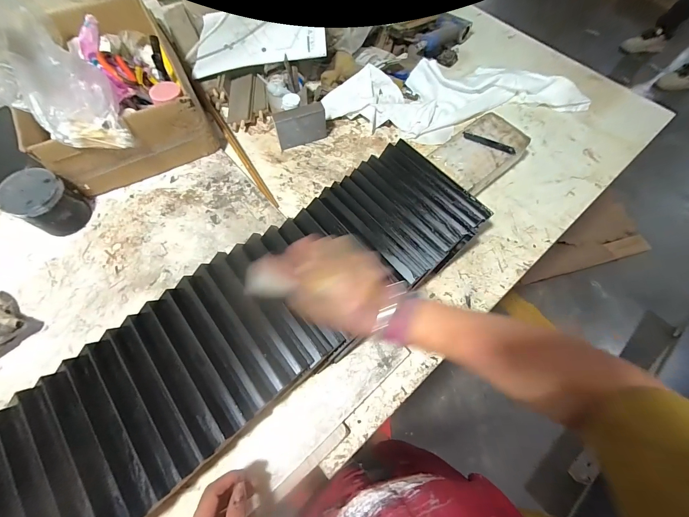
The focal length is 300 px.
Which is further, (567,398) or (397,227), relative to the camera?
(397,227)

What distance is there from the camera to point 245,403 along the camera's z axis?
36.2 centimetres

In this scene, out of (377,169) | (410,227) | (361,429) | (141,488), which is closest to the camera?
(141,488)

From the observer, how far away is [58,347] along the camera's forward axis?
1.426 feet

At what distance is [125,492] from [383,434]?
0.922 metres

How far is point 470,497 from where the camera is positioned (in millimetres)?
219

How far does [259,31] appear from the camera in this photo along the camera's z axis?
0.625 metres

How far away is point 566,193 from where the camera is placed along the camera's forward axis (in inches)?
23.15

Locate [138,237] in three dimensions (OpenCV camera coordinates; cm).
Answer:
(-35.2, -3.5, 51.2)

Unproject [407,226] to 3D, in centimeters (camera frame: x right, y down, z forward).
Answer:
(9.8, -4.9, 46.8)

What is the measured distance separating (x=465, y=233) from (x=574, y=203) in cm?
28.9

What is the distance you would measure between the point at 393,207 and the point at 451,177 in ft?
0.426

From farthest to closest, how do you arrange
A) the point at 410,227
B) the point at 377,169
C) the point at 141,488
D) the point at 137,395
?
the point at 377,169, the point at 410,227, the point at 137,395, the point at 141,488

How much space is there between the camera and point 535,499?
1095mm

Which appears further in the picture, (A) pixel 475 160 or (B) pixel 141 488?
(A) pixel 475 160

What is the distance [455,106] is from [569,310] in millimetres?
1231

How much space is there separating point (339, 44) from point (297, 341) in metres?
0.667

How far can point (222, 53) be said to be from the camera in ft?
2.074

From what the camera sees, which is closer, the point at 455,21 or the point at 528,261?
the point at 528,261

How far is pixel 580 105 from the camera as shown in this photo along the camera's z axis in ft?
2.239

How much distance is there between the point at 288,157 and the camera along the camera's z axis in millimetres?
615

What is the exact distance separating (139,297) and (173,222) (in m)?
0.139

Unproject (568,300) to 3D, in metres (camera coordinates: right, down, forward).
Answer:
(1.058, 0.201, 1.421)
